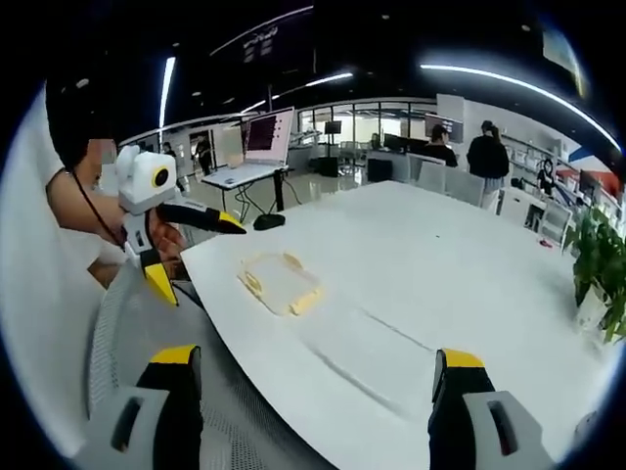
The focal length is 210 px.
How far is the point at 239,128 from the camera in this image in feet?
15.544

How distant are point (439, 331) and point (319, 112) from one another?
6.586 metres

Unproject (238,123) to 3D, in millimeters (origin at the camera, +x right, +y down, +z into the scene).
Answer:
(-2094, -3470, 4640)

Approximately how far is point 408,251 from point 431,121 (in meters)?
2.705

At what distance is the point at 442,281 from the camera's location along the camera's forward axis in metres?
0.372

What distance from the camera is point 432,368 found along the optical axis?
21.7 cm

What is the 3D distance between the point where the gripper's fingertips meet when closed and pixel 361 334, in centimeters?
18.5

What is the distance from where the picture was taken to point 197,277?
415mm

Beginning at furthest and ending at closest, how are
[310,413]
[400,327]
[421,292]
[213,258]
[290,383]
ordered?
1. [213,258]
2. [421,292]
3. [400,327]
4. [290,383]
5. [310,413]

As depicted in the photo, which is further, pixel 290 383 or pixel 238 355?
pixel 238 355

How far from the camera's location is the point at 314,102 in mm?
5113

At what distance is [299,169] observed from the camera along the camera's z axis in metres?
4.930

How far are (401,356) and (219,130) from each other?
238.75 inches

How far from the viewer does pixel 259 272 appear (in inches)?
16.80

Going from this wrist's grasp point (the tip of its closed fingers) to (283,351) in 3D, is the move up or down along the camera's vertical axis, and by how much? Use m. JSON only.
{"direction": "down", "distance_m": 0.089}

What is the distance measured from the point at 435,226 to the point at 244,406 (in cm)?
69.7

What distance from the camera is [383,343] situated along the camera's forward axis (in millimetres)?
268

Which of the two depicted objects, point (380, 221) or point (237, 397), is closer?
point (237, 397)

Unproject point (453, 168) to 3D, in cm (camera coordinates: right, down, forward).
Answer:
(84.3, -48.9, 97.0)

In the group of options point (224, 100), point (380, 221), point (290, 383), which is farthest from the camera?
point (224, 100)

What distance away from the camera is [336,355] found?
257 millimetres

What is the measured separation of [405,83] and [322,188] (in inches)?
138.06

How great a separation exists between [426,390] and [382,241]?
39.0 cm

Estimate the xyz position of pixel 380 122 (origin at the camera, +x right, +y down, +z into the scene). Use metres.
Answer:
(1.771, -3.409, 4.583)

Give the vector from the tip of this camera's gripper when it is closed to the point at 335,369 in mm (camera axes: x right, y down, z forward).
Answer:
(16, 103, 112)

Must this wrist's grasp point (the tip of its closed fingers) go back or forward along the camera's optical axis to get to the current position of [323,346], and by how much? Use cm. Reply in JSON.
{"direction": "forward", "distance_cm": 14.5}

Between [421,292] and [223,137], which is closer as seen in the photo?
[421,292]
